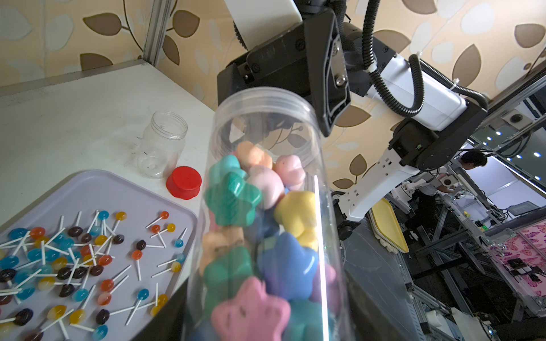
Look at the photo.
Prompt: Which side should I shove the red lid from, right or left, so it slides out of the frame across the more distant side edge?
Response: left

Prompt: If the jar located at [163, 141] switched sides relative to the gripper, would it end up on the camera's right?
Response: yes

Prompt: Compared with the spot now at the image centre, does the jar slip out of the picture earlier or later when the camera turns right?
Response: earlier

